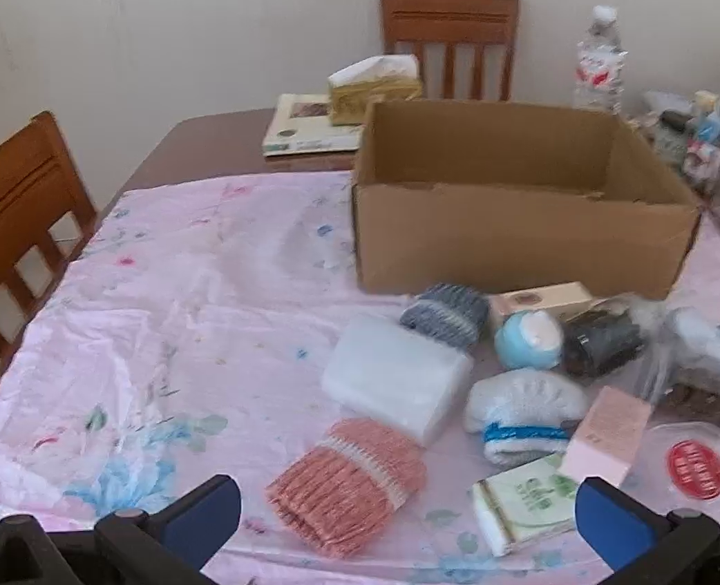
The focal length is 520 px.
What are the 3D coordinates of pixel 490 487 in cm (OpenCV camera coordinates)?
(7.7, 11.4, 28.2)

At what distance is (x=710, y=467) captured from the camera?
25.1cm

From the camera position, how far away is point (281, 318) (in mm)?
438

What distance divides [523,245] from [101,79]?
1.627 m

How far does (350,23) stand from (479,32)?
0.367 m

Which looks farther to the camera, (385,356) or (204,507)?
(385,356)

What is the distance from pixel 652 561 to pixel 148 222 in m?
0.611

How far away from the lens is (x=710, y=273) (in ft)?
1.505

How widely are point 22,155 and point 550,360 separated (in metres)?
0.722

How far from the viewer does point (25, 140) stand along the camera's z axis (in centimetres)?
61.1

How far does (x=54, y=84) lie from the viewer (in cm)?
148.0

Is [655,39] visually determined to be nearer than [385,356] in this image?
No

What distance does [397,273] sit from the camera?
43.5 cm

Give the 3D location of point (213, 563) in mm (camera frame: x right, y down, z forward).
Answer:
(-92, 159, 271)

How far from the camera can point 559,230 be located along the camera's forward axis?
0.387 metres

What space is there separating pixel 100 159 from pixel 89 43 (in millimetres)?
439

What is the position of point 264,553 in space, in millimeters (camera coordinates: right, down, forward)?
(-60, 153, 276)

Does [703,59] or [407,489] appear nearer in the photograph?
[407,489]

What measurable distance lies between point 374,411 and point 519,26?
4.596 feet

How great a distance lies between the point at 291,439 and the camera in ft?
1.122

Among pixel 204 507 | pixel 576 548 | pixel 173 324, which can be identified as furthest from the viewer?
pixel 173 324

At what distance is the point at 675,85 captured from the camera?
53.19 inches

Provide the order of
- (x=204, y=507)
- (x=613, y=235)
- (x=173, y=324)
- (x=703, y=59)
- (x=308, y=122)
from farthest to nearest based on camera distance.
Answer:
(x=703, y=59)
(x=308, y=122)
(x=173, y=324)
(x=613, y=235)
(x=204, y=507)
